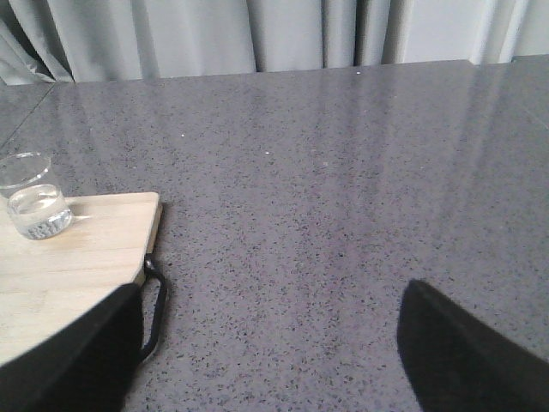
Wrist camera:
Before grasping the dark loop handle seen at 151,272, does the gripper need to go left? Return a boolean. true
What's the depth to the dark loop handle seen at 151,272? approx. 339 mm
